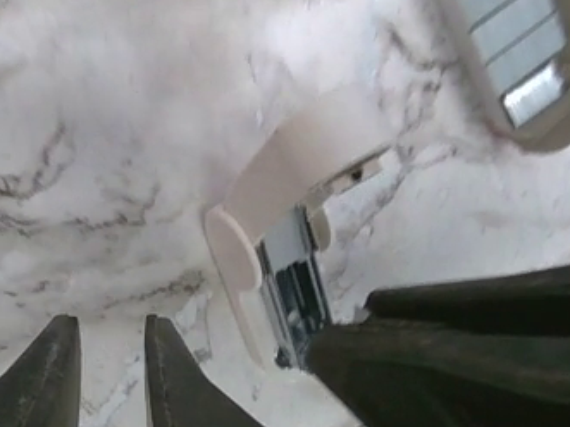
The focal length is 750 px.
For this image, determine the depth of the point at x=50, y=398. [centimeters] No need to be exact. 9 cm.
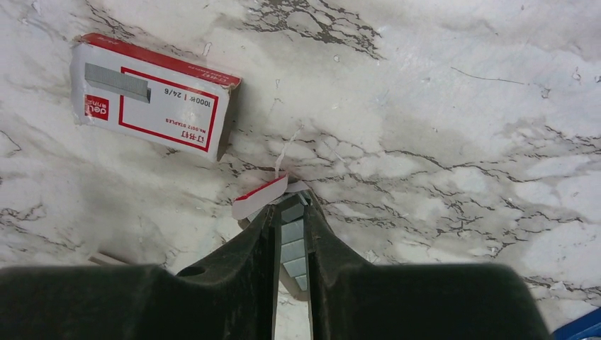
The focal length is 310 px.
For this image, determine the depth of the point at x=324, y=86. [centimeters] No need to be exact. 14 cm.
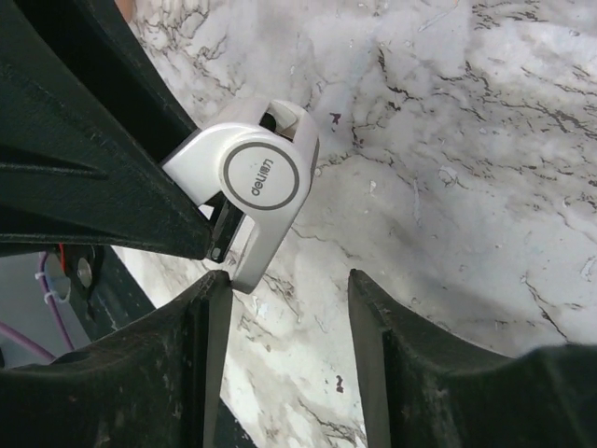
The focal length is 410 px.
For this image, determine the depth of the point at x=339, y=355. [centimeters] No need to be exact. 21 cm.
